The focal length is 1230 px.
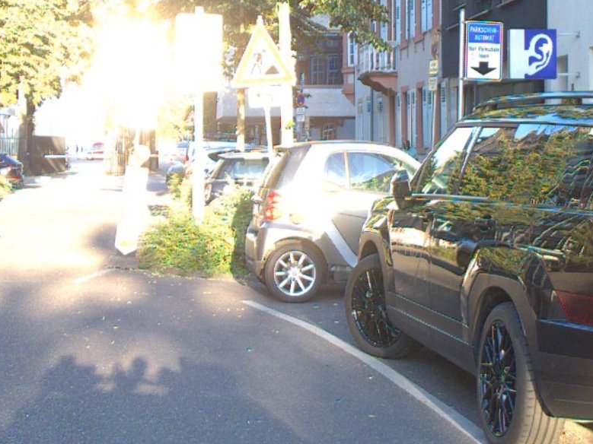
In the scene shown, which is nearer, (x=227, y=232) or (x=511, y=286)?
(x=511, y=286)

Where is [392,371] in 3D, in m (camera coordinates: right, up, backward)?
(0.65, -0.95, -8.34)

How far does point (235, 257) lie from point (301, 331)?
192 inches

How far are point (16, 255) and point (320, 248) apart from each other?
6.60 m

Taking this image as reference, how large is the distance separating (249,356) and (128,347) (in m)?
0.94

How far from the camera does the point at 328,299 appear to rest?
12321 millimetres

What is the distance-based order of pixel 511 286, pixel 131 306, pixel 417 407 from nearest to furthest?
pixel 511 286
pixel 417 407
pixel 131 306

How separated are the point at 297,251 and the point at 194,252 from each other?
10.4 ft

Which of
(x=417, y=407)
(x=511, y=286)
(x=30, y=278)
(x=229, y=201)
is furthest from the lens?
(x=229, y=201)

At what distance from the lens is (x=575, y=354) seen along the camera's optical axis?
18.0 ft

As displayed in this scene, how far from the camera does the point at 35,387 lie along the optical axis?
25.4ft

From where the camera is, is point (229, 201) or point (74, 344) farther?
point (229, 201)

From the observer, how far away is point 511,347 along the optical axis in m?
6.24

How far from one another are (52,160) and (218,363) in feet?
219

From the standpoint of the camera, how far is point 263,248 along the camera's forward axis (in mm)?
12258

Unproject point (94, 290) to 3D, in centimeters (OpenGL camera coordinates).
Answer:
(-214, -69, -1305)

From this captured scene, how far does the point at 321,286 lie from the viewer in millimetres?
12237

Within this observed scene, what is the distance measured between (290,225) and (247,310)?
114cm

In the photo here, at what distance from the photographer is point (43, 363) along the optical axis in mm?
8509

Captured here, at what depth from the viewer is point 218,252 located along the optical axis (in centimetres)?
1501

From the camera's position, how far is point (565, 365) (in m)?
5.75

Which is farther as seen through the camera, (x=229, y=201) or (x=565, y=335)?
(x=229, y=201)

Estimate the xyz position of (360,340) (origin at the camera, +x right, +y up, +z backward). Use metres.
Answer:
(0.50, -0.89, -9.72)
